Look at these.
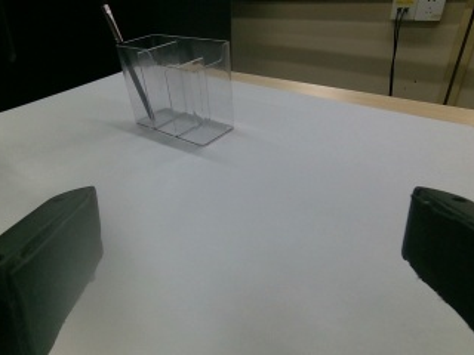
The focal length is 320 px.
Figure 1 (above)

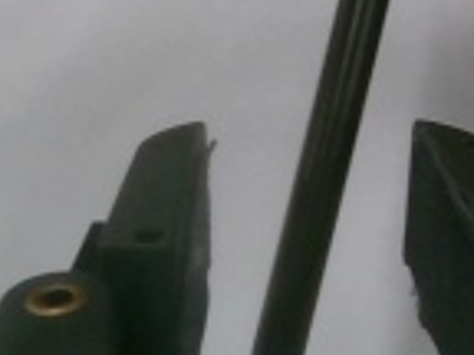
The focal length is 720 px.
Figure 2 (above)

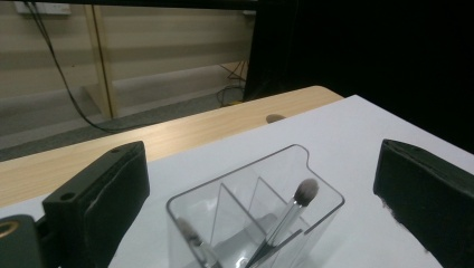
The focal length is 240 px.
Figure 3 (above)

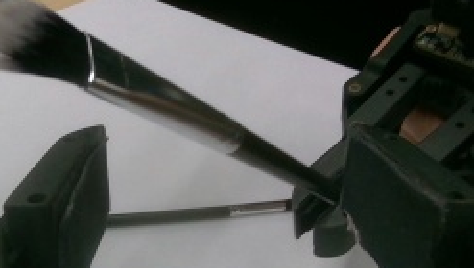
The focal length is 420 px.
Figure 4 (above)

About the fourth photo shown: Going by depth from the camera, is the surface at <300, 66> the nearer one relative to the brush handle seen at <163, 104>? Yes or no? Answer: No
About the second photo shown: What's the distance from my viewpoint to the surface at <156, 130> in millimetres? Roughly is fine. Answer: About 289 mm from the camera.
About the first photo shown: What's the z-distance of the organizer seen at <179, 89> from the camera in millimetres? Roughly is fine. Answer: About 331 mm from the camera.
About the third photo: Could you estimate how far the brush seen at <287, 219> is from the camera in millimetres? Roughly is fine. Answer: It's roughly 118 mm from the lens.
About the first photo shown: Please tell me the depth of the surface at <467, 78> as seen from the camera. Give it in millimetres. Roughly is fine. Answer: The depth is 1245 mm.
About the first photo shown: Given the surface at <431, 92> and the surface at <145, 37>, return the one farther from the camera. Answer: That would be the surface at <431, 92>.
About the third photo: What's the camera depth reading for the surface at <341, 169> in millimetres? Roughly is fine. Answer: Maybe 357 mm.
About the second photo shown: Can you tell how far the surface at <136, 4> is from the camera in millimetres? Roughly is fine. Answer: About 369 mm from the camera.
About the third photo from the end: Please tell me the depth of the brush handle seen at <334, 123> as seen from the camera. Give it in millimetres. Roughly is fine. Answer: About 107 mm.
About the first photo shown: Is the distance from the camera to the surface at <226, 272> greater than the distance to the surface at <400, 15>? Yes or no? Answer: No
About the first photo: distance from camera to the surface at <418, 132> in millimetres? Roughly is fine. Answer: Somewhere near 353 mm.
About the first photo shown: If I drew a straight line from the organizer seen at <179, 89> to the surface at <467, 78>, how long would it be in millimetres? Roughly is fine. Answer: Roughly 1332 mm in a straight line.
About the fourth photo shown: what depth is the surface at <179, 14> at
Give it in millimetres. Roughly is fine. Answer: The depth is 533 mm.
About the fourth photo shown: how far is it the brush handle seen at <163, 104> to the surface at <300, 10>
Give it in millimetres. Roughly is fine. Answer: I'd say 980 mm.
